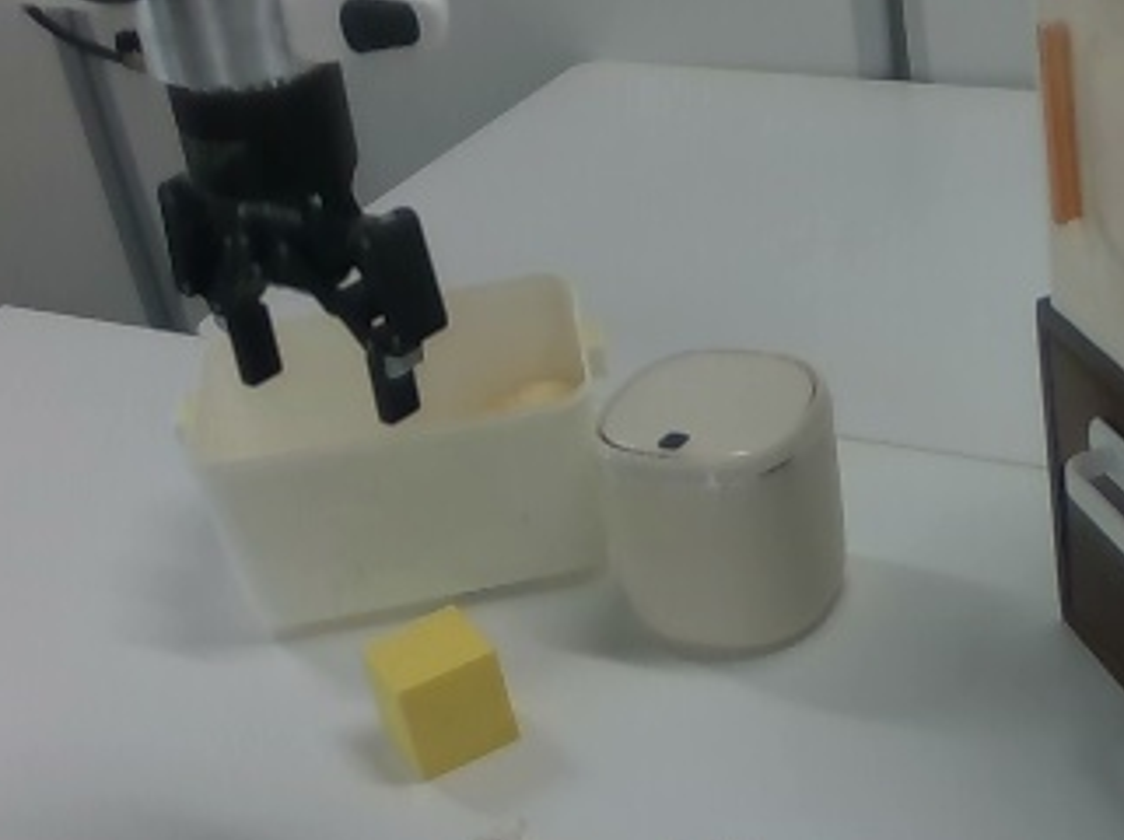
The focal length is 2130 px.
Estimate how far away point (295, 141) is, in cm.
91.9
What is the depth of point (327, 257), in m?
0.952
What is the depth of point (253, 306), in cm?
102.4
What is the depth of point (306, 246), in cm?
95.5
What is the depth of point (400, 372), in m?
0.974
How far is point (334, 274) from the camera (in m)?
0.962
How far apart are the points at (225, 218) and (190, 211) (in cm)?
2.8
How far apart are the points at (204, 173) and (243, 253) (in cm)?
5.1
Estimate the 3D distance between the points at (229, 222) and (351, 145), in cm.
7.6
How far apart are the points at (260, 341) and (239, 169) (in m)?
0.130
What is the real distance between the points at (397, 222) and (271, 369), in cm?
14.6
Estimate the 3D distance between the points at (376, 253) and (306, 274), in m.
0.046
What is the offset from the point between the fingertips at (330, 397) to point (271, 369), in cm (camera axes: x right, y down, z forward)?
-3.4, -1.5, 2.2
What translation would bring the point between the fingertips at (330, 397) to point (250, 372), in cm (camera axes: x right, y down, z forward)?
-4.2, -1.3, 1.2
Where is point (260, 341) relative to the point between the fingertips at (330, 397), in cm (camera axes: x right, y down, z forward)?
-3.7, -2.8, 1.3
